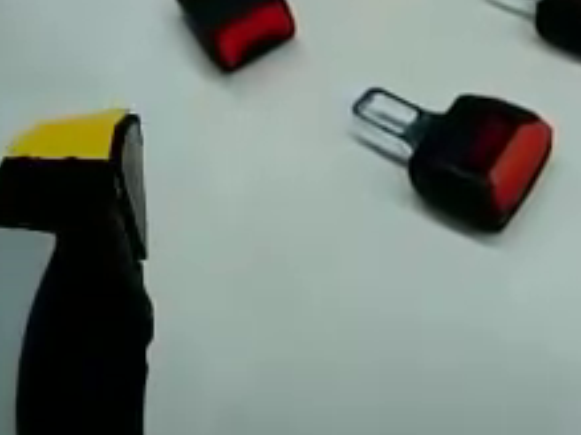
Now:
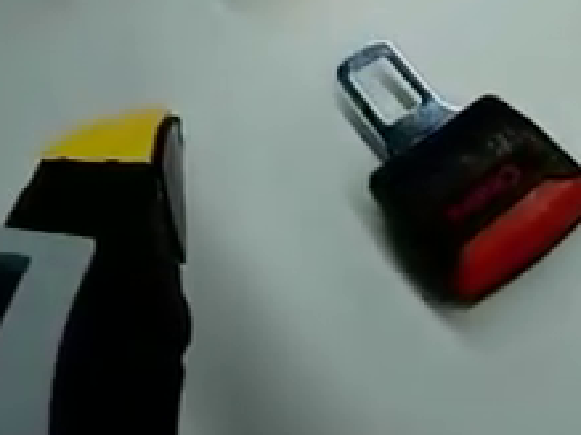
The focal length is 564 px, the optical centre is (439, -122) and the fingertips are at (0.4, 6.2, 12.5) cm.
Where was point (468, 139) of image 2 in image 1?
[463, 116]
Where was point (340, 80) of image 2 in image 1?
[357, 115]
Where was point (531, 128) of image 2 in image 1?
[500, 102]
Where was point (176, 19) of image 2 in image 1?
[196, 119]
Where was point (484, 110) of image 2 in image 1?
[464, 103]
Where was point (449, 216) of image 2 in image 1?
[471, 162]
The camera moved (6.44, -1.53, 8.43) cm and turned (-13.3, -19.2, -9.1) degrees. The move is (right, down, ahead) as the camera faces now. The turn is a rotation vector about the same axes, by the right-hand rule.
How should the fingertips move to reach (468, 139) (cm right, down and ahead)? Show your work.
Same point in image 1: (463, 116)
Lens distortion: large, but it has little effect on this depth
With the camera's turn undone = (463, 116) rotated by (13.3, 19.2, 9.1) degrees = (625, -2)
Shift in x = 625 - 468 = 157 px
Pixels from centre = 625 - 439 = 186 px
Depth = (focal length * move right - pixels from centre * move ahead) / shift = (564 * 6.44 - 186 * 8.43) / 157 = (3632.16 - 1567.98) / 157 = 2064.18 / 157 = 13.1 cm
Right of the camera ~ 0.7 cm
Down from the camera ~ 6.6 cm
Offset = (right, down, depth) - fingertips = (0.7, 6.6, 13.1) - (0.4, 6.2, 12.5) = (0.3, 0.4, 0.6) cm
Between the fingers? maybe
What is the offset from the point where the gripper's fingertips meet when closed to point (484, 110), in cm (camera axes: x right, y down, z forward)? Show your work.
Same point in image 1: (464, 103)
Lens distortion: large, but it has little effect on this depth
With the camera's turn undone = (464, 103) rotated by (13.3, 19.2, 9.1) degrees = (629, -13)
Shift in x = 629 - 484 = 145 px
Pixels from centre = 629 - 439 = 190 px
Depth = (focal length * move right - pixels from centre * move ahead) / shift = (564 * 6.44 - 190 * 8.43) / 145 = (3632.16 - 1601.7) / 145 = 2030.46 / 145 = 14.0 cm
Right of the camera ~ 1.2 cm
Down from the camera ~ 6.2 cm
Offset = (right, down, depth) - fingertips = (1.2, 6.2, 14.0) - (0.4, 6.2, 12.5) = (0.8, 0.0, 1.5) cm
Between the fingers? maybe
